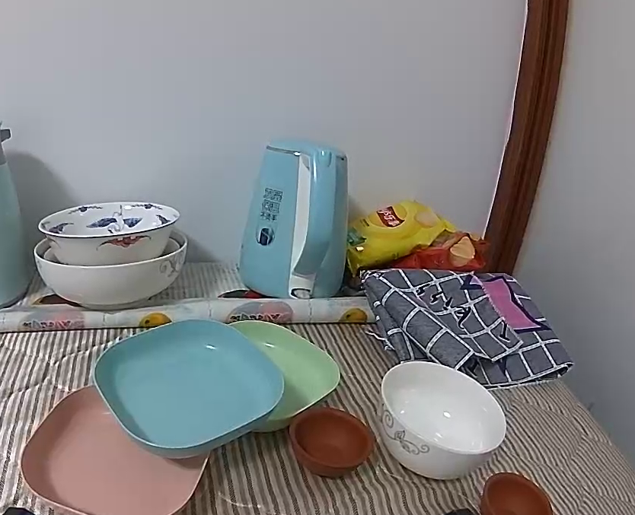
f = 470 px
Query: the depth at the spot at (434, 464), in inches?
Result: The distance from the camera to the spot at (434, 464) is 13.6 in.
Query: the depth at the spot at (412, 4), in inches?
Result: The distance from the camera to the spot at (412, 4) is 26.7 in.
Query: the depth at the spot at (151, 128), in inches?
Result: The distance from the camera to the spot at (151, 128) is 24.5 in.
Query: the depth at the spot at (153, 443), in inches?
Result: The distance from the camera to the spot at (153, 443) is 11.4 in.
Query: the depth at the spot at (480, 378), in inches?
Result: The distance from the camera to the spot at (480, 378) is 21.0 in.
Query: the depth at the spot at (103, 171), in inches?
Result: The distance from the camera to the spot at (103, 171) is 24.4 in.
